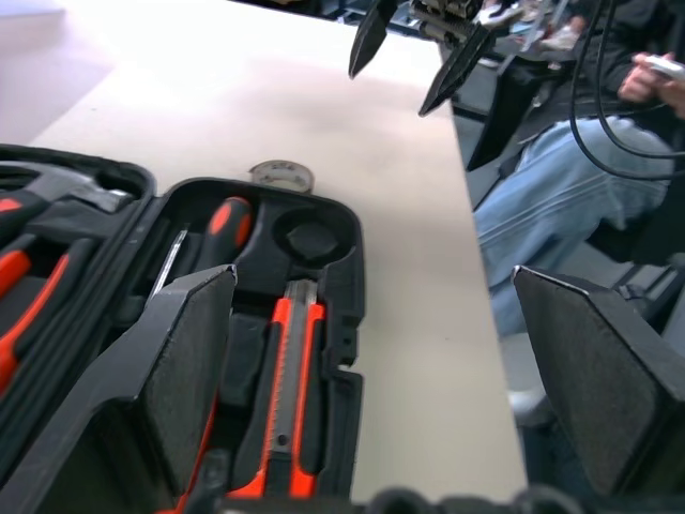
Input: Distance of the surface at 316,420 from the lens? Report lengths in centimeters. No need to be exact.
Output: ~21cm.
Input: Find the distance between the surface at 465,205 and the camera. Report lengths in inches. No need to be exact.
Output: ~15in.
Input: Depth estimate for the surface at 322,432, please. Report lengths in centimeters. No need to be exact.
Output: ~21cm.
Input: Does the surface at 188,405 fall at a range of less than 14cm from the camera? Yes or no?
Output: Yes.
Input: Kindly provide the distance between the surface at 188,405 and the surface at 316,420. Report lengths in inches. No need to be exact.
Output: ~6in.
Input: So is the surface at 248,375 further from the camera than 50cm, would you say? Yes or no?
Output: No.
